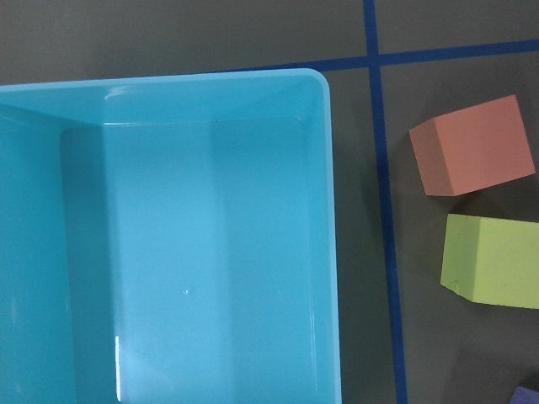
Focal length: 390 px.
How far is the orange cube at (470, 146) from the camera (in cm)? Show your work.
Actual size ≈ 6.0 cm
Edges: (460, 110), (483, 188)
Size in the image = √((483 - 460)² + (188 - 110)²) = 81 px
Distance from the camera = focal length × actual size / size in the image = 390 × 6.0 / 81 = 28.9 cm
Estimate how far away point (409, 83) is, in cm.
34.3
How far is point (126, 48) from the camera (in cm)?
34.7
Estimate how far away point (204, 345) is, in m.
0.352
